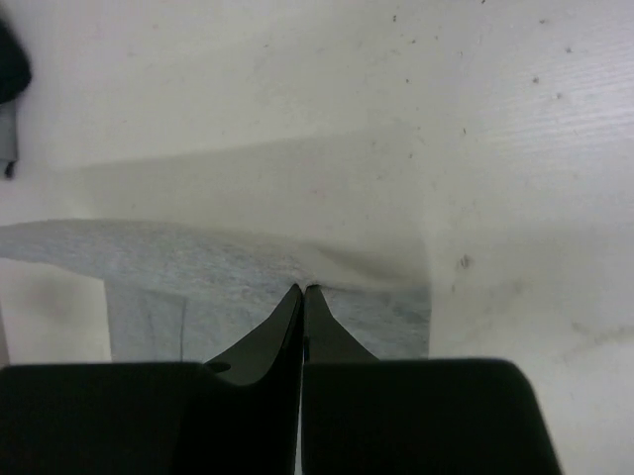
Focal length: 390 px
Out of the surface at (140, 327) and the surface at (456, 96), which is closer in?
=> surface at (456, 96)
Estimate the distance between the camera and the surface at (559, 392). I need it in cm.
=> 22.3
I'd like the distance from the camera to the surface at (47, 113). I need it in cm.
=> 47.6
Of the two, the surface at (202, 234) and the surface at (448, 242), which one is farther back?
=> surface at (202, 234)
I want to know how far the surface at (611, 195) is from the camera. I need it in cm.
=> 19.9
How far from the surface at (140, 327) is the surface at (47, 113), in cm?
=> 29.5
